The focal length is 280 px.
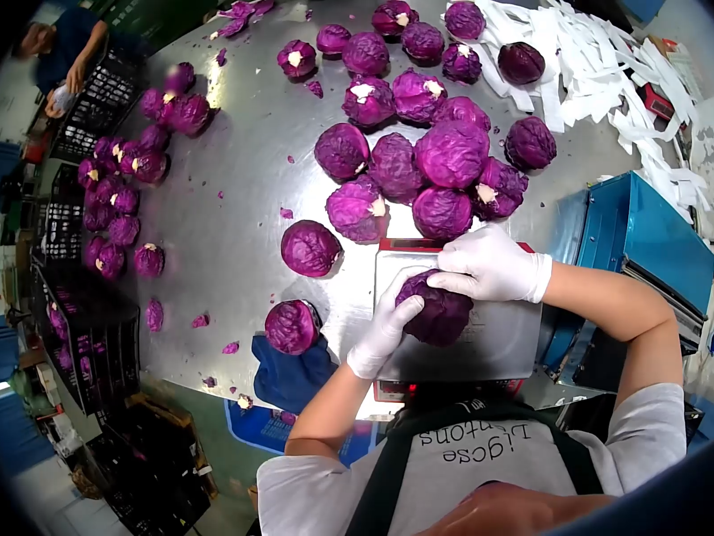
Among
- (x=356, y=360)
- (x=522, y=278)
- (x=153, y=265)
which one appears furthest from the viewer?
(x=153, y=265)

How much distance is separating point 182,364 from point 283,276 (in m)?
0.455

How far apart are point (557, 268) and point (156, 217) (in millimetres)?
924

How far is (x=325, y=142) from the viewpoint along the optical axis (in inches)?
17.77

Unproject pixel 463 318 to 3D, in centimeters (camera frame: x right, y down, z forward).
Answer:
(11.8, 5.6, 28.7)

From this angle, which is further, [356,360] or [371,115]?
[371,115]

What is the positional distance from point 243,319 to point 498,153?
2.228 ft

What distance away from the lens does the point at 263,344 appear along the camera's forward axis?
0.584 metres

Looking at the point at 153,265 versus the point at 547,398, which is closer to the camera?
the point at 547,398

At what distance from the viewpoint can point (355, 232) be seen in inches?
18.87

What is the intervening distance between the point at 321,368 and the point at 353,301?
6.18 inches

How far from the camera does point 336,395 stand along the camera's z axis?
1.149ft

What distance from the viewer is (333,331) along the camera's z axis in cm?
56.5

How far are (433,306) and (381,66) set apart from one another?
507 millimetres

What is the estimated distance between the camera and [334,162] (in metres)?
0.465

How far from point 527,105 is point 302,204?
56.3 cm

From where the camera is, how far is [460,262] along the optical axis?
0.867 feet

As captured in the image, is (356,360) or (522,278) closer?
(522,278)

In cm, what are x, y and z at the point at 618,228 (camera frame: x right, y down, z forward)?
(47.8, -7.3, 32.5)

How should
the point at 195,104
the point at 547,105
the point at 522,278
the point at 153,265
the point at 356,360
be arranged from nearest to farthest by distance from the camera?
the point at 522,278, the point at 356,360, the point at 547,105, the point at 195,104, the point at 153,265

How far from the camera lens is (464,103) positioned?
40.1 centimetres

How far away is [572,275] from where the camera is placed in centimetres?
22.6

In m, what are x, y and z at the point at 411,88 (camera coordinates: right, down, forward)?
(0.098, -0.335, 0.425)
